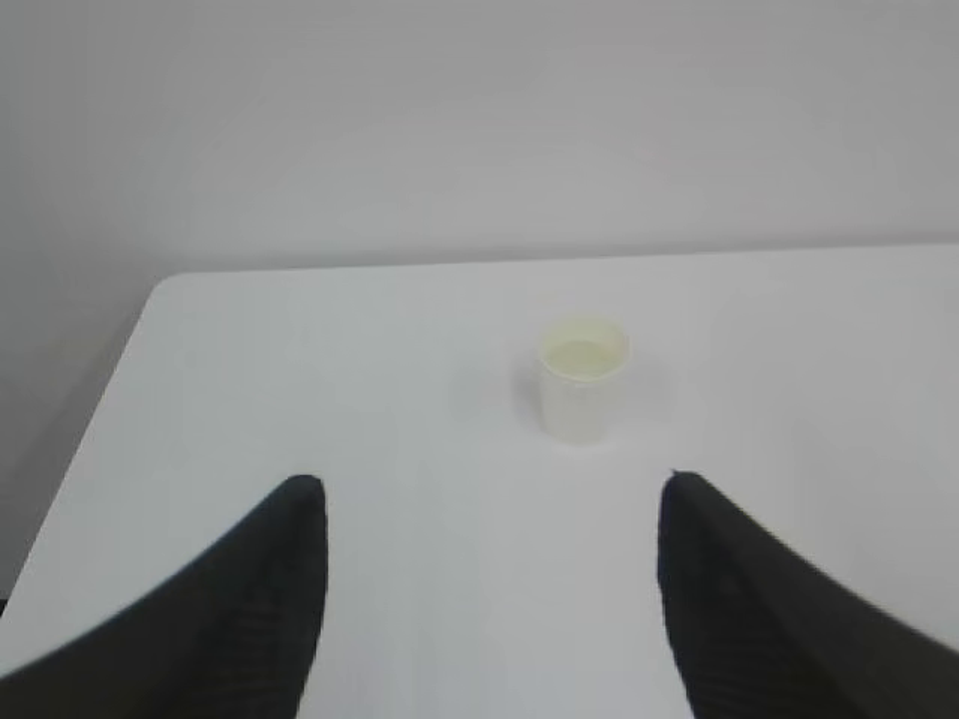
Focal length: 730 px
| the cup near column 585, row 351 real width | 5 cm |
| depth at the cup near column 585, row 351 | 54 cm |
